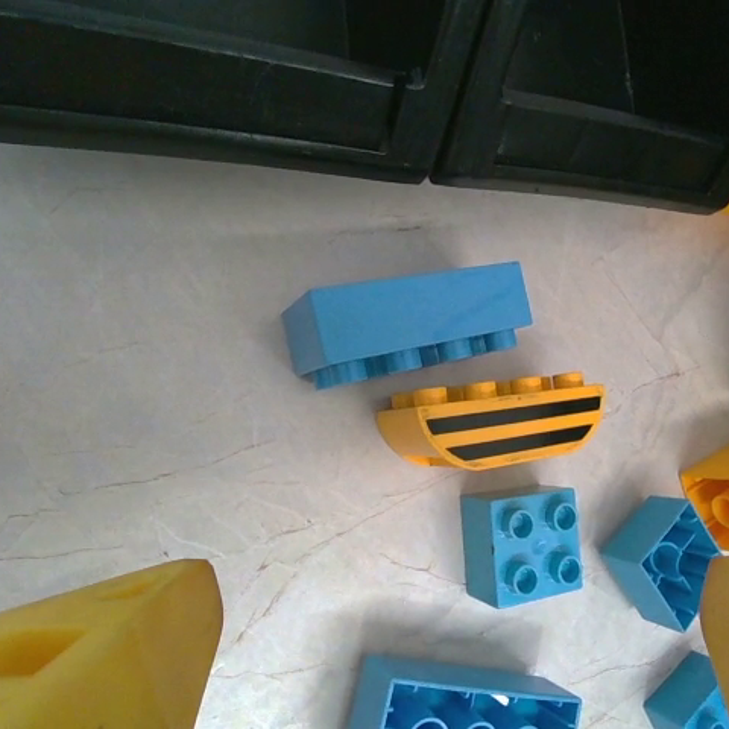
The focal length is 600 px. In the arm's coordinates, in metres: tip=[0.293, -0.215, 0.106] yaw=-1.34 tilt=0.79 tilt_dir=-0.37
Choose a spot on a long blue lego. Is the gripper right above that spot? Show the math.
Long blue lego: at (353, 333)
Spot straight below the gripper: (305, 538)
Offset right in the picture ≈ 0.001 m
Offset up in the picture ≈ 0.052 m
Picture right, in the arm's axes = (cos(yaw), sin(yaw)) = (cos(-1.34), sin(-1.34)) = (0.229, -0.973)
Picture up, in the arm's axes = (-sin(yaw), cos(yaw)) = (0.973, 0.229)
Move = offset right × picture right + offset up × picture up = 0.001 × (0.229, -0.973) + 0.052 × (0.973, 0.229) = (0.051, 0.011) m
New position = tip + move = (0.293, -0.215) + (0.051, 0.011) = (0.344, -0.204) m
Distance to move = √(0.051² + 0.011²) = 0.052 m
Lined up (within 0.02 m)? 0.052 ≥ 0.02, so no
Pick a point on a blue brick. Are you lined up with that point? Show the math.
Blue brick: at (521, 547)
Spot straight below the gripper: (305, 538)
Offset right in the picture ≈ 0.059 m
Offset up in the picture ≈ -0.005 m
Picture right, in the arm's axes = (cos(yaw), sin(yaw)) = (cos(-1.34), sin(-1.34)) = (0.229, -0.973)
Picture up, in the arm's axes = (-sin(yaw), cos(yaw)) = (0.973, 0.229)
Move = offset right × picture right + offset up × picture up = 0.059 × (0.229, -0.973) + (-0.005) × (0.973, 0.229) = (0.009, -0.059) m
New position = tip + move = (0.293, -0.215) + (0.009, -0.059) = (0.302, -0.274) m
Distance to move = √(0.009² + (-0.059)²) = 0.060 m
Lined up (within 0.02 m)? 0.060 ≥ 0.02, so no
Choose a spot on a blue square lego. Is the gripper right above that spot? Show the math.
Blue square lego: at (687, 702)
Spot straight below the gripper: (305, 538)
Offset right in the picture ≈ 0.134 m
Offset up in the picture ≈ -0.063 m
Picture right, in the arm's axes = (cos(yaw), sin(yaw)) = (cos(-1.34), sin(-1.34)) = (0.229, -0.973)
Picture up, in the arm's axes = (-sin(yaw), cos(yaw)) = (0.973, 0.229)
Move = offset right × picture right + offset up × picture up = 0.134 × (0.229, -0.973) + (-0.063) × (0.973, 0.229) = (-0.031, -0.145) m
New position = tip + move = (0.293, -0.215) + (-0.031, -0.145) = (0.262, -0.360) m
Distance to move = √((-0.031)² + (-0.145)²) = 0.148 m
Lined up (within 0.02 m)? 0.148 ≥ 0.02, so no
